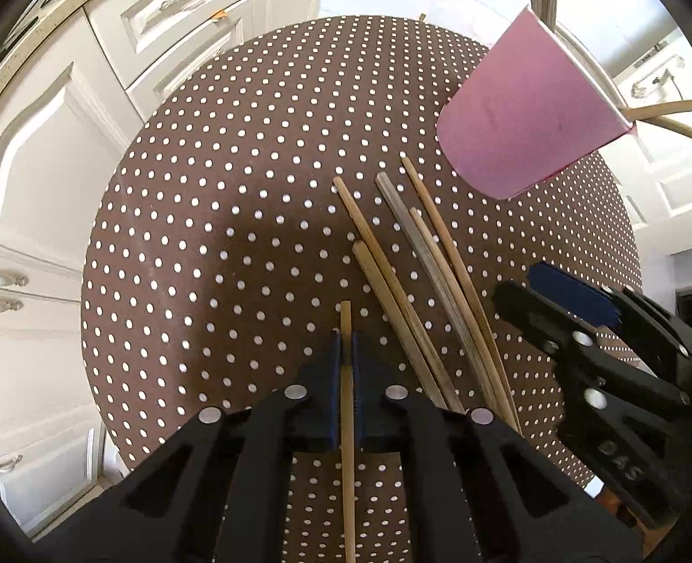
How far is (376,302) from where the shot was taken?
132 millimetres

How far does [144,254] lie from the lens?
0.112 meters

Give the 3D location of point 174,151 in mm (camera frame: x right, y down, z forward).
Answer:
(-98, -73, 121)

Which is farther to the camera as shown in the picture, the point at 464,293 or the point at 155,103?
the point at 155,103

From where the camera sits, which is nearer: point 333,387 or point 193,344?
point 333,387

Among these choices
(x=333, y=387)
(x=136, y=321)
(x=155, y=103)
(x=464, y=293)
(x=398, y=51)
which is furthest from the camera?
(x=155, y=103)

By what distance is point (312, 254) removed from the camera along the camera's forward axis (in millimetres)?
129

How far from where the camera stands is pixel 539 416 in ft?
0.474

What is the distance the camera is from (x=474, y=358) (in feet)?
0.451

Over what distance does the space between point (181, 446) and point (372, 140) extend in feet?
0.538

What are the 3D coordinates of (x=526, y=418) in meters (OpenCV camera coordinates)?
(0.123, 0.095, 0.142)

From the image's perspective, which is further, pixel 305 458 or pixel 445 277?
pixel 445 277

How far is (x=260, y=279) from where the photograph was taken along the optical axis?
0.123 meters

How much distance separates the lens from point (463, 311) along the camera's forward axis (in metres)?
0.139

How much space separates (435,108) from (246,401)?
213 mm

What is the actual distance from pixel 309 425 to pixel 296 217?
9.5 centimetres

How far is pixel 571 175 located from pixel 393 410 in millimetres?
275

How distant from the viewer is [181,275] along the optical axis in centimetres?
11.6

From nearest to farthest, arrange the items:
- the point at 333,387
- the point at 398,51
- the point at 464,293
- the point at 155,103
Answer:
the point at 333,387 → the point at 464,293 → the point at 398,51 → the point at 155,103

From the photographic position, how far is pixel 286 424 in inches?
2.53

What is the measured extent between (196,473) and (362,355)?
69 mm

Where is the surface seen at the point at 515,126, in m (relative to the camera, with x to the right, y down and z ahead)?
(0.082, -0.074, 0.099)

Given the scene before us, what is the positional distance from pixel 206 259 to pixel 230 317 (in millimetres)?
30
